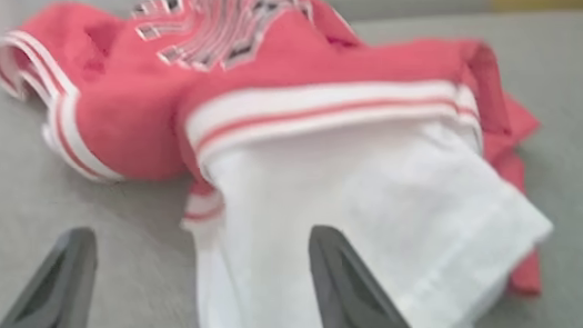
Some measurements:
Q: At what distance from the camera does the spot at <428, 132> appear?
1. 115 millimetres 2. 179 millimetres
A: 2. 179 millimetres
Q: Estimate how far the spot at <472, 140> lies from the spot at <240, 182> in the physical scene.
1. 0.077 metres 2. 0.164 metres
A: 1. 0.077 metres
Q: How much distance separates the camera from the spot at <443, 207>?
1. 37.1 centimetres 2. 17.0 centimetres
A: 2. 17.0 centimetres
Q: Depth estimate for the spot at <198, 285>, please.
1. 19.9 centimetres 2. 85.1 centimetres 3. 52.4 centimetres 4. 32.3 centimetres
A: 1. 19.9 centimetres
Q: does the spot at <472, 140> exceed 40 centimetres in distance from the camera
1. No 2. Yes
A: 1. No
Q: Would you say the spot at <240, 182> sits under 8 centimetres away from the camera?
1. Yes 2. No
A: 2. No
